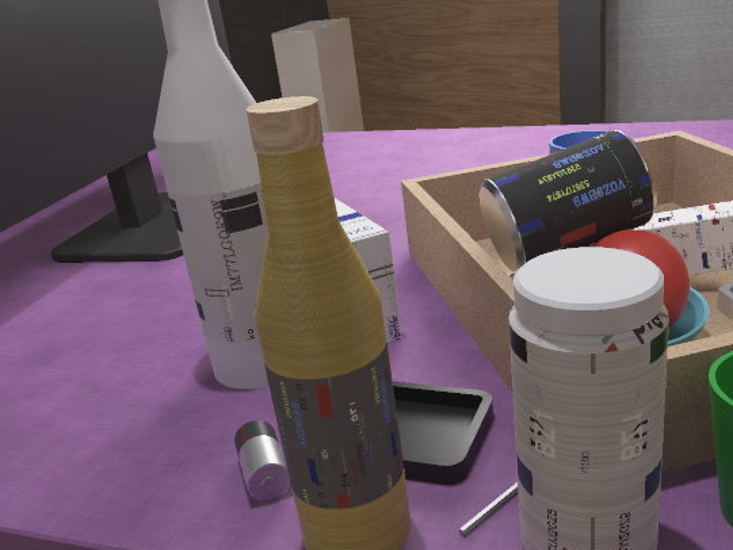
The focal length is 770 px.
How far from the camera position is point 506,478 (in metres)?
0.440

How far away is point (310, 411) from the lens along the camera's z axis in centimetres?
35.4

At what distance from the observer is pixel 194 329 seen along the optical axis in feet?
2.236

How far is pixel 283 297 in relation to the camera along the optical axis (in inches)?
13.38

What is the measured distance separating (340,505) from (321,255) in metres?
0.128

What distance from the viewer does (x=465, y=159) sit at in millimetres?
1075

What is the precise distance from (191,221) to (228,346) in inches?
3.77

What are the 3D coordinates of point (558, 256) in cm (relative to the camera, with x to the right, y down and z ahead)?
(8.7, -0.8, 34.7)

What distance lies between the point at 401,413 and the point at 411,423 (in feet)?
0.045

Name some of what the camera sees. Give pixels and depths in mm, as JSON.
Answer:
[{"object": "battery", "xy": [262, 461], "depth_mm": 445}, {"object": "bottle", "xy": [325, 351], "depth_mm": 341}]

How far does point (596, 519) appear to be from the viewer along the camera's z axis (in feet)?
1.107

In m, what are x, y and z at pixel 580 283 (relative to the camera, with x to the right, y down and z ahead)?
(0.089, 0.004, 0.318)

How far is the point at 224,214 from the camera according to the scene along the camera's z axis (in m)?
0.522

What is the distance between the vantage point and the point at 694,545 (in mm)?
373
